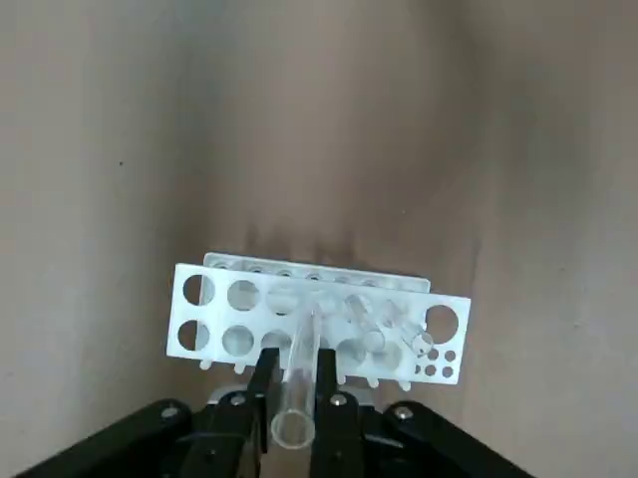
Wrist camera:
* **depth at the spot at pixel (494, 60):** 15 inches
* **the spot at pixel (223, 344) camera distance:** 11 inches
* **camera range to the spot at pixel (556, 228):** 16 inches
